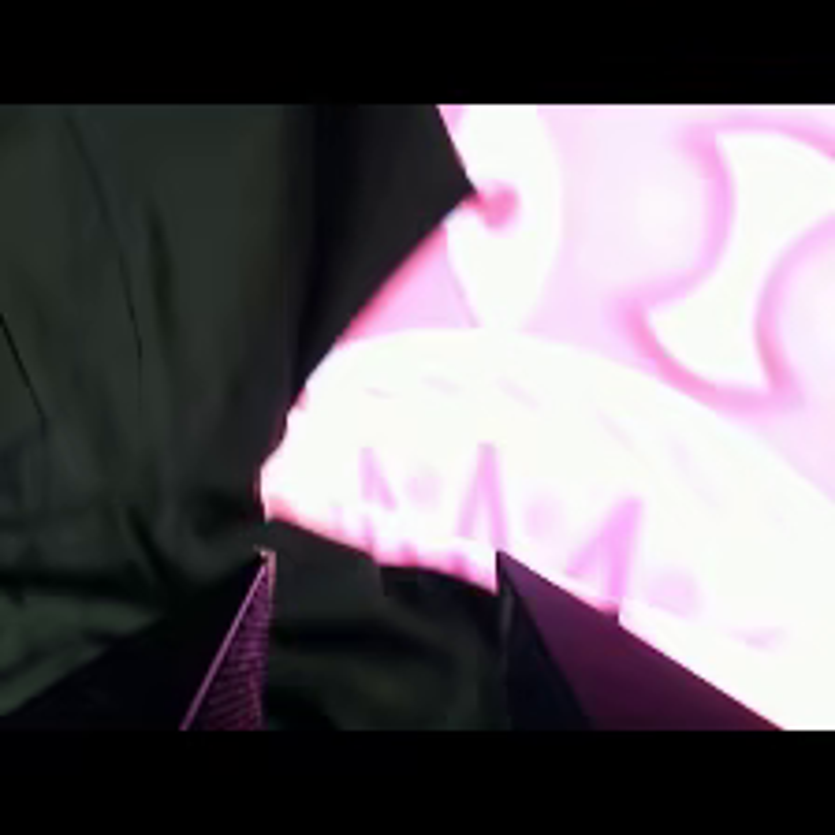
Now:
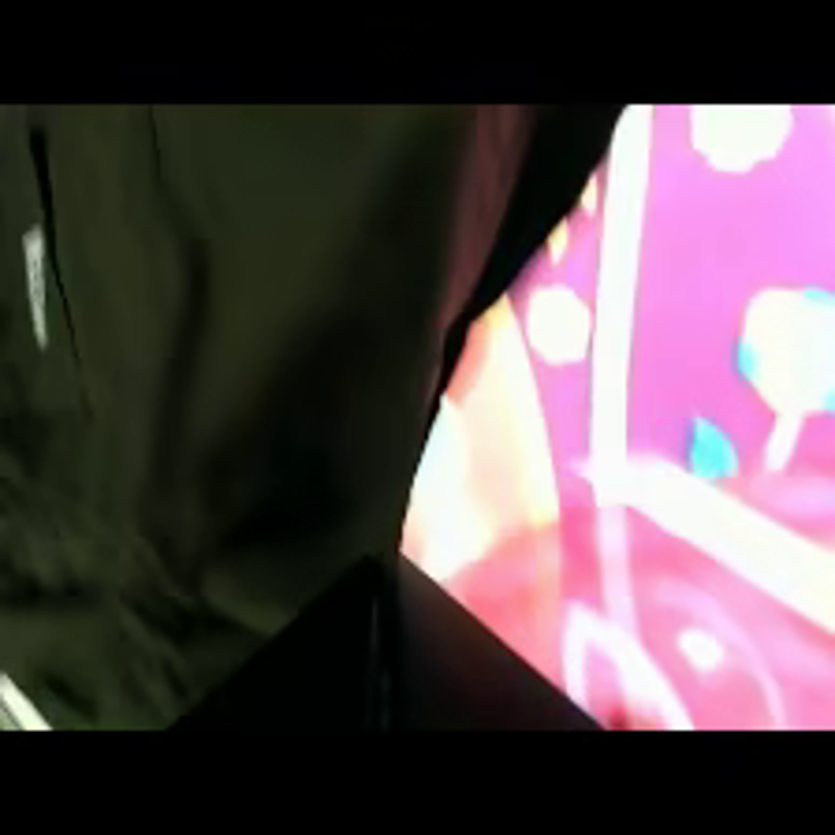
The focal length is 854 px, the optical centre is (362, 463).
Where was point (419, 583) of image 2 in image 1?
on the gripper
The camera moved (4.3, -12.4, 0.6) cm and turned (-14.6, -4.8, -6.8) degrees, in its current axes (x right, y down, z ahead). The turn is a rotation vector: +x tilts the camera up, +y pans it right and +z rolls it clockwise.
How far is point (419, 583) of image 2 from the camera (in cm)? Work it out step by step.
Match in image 1: it moves with the camera, so can't triangulate
Estimated depth ~ 17.5 cm
